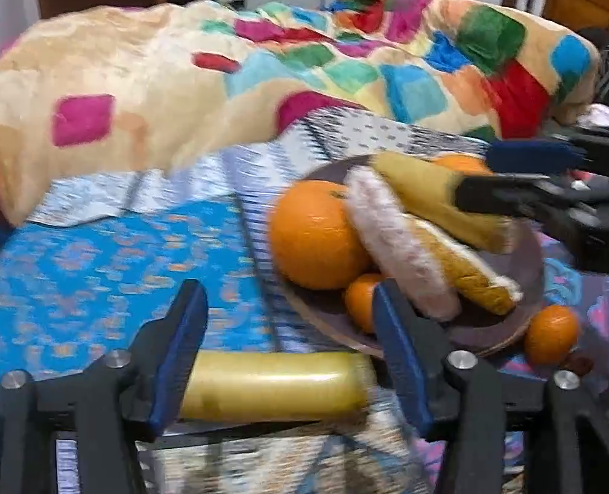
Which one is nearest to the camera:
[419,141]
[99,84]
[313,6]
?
[419,141]

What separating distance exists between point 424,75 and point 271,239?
0.52 meters

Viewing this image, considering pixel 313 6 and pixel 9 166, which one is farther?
pixel 313 6

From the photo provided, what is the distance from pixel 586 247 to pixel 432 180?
126 mm

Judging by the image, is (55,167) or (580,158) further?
(55,167)

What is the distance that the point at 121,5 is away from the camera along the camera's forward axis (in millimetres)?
1835

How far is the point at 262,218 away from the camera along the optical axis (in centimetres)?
27.6

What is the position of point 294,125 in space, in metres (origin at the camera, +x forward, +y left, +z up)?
(0.416, 0.011, 0.141)

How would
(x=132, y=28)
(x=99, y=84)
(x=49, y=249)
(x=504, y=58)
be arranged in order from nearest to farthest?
1. (x=49, y=249)
2. (x=99, y=84)
3. (x=504, y=58)
4. (x=132, y=28)

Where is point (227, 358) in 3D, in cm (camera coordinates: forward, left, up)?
(16.8, 3.6, -5.4)

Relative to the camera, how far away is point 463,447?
5.7 centimetres

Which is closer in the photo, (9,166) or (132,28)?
(9,166)

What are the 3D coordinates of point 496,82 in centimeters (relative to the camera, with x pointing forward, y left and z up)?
(58.7, -37.2, 30.0)

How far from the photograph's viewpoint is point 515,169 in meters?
0.18

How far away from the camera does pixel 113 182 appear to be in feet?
1.19

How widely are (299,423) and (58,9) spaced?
2.75 meters

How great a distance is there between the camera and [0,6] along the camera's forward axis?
1.23 meters

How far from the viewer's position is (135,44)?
0.58m

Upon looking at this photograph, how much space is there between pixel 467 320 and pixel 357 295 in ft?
0.25

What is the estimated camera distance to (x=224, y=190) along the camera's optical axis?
1.285ft

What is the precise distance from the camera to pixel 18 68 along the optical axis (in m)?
0.42

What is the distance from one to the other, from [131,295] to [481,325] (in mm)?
216
